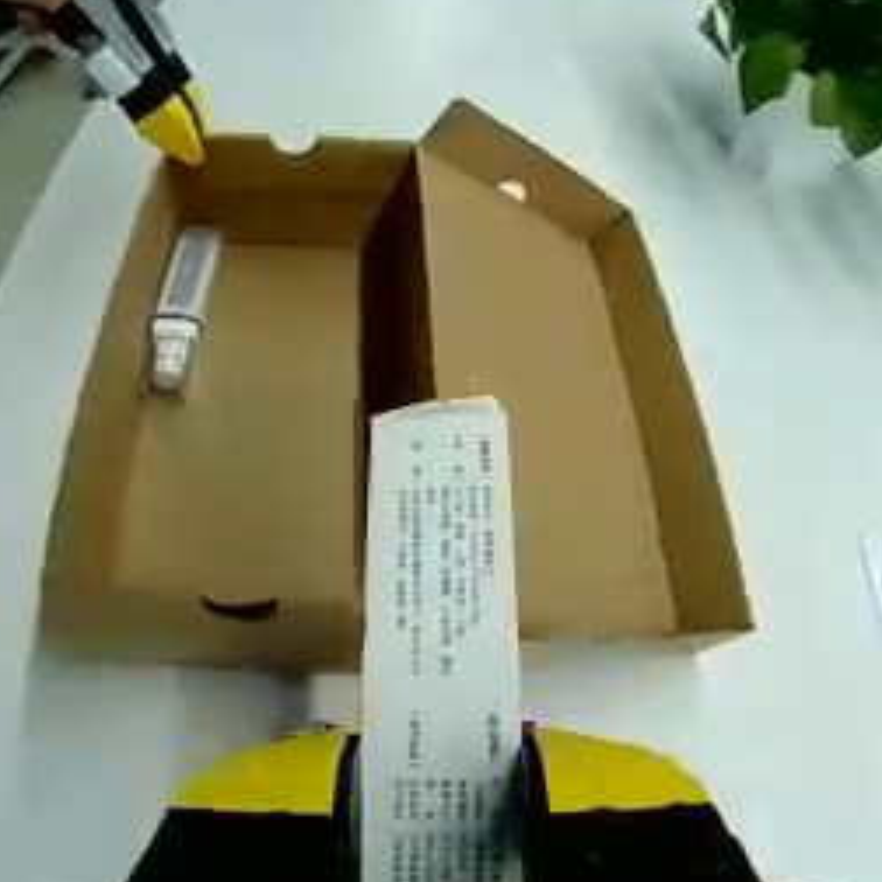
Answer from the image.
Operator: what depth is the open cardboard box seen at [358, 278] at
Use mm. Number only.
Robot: 474
